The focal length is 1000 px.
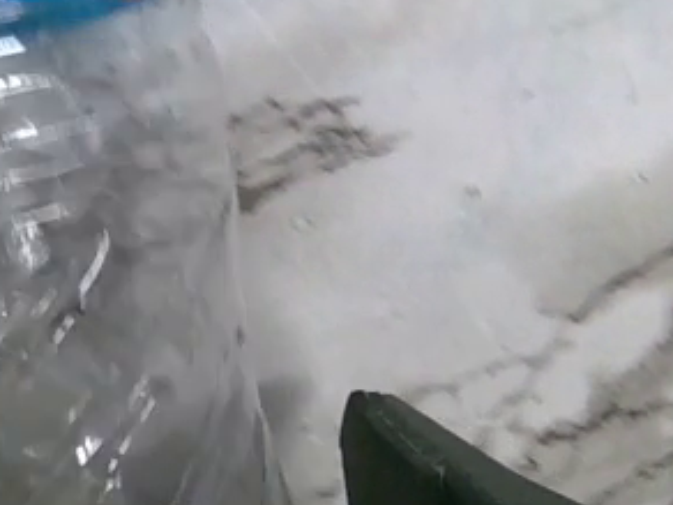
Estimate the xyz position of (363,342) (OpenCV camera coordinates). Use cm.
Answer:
(0.4, 1.5, 17.0)

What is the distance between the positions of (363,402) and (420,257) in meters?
0.033

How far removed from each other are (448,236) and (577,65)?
3.5 centimetres

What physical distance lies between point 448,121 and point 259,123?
0.105 feet

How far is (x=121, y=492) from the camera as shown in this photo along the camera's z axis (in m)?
0.143

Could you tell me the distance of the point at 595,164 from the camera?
0.181 meters

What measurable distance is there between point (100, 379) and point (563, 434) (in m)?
0.089

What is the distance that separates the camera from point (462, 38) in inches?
6.66

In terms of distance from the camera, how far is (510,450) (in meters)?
0.182

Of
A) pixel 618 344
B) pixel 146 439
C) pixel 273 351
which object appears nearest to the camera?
pixel 146 439

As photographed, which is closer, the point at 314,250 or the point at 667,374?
the point at 314,250

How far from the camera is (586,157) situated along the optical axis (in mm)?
180

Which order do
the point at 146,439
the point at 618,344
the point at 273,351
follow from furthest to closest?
the point at 618,344, the point at 273,351, the point at 146,439

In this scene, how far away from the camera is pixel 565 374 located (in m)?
0.184

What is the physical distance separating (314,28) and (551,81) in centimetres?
4.2

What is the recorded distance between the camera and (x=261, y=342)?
0.163m

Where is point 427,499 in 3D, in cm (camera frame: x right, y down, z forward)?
(1.0, 2.7, 11.3)

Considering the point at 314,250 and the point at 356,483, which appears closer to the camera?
the point at 356,483

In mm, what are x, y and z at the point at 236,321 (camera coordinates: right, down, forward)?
(-16, 11, 156)

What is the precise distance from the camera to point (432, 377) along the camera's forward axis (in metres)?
0.175

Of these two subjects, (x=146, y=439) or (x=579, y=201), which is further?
(x=579, y=201)

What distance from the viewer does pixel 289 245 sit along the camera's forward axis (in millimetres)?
163
